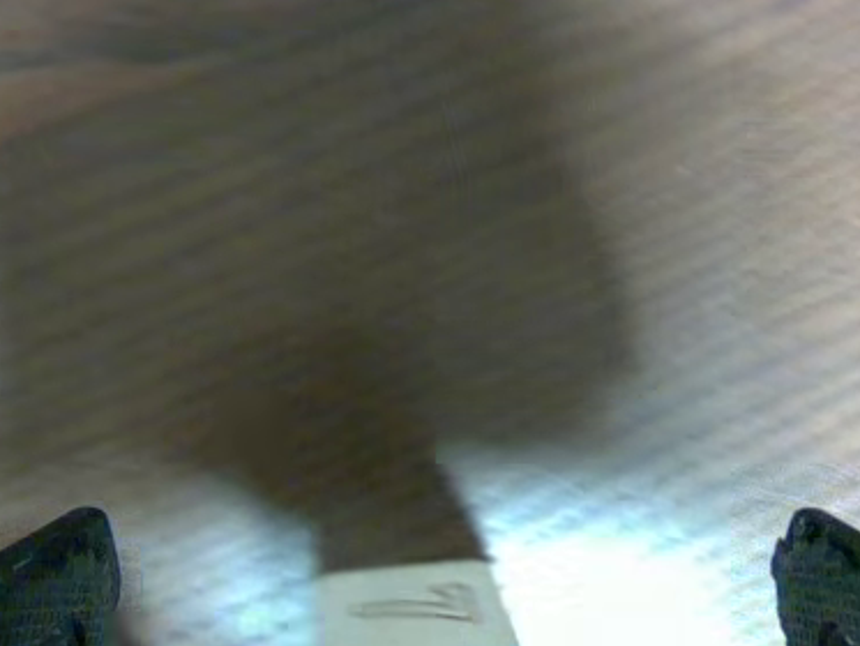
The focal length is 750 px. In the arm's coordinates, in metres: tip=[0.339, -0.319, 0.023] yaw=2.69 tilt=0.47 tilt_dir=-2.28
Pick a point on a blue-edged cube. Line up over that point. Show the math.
Blue-edged cube: pixel (416, 624)
Going straight down, the gripper lands at: (412, 493)
Offset right in the picture ≈ -0.001 m
Offset up in the picture ≈ -0.015 m
Picture right, in the arm's axes = (cos(yaw), sin(yaw)) = (cos(2.69), sin(2.69)) = (-0.900, 0.436)
Picture up, in the arm's axes = (-sin(yaw), cos(yaw)) = (-0.436, -0.900)
Move = offset right · picture right + offset up · picture up = -0.001 · (-0.900, 0.436) + (-0.015) · (-0.436, -0.900) = (0.007, 0.013) m
Goal = tip + move = (0.339, -0.319) + (0.007, 0.013) = (0.346, -0.306) m
Distance to move = √(0.007² + 0.013²) = 0.015 m
Lined up already (within 0.02 m)? 0.015 < 0.02, so yes
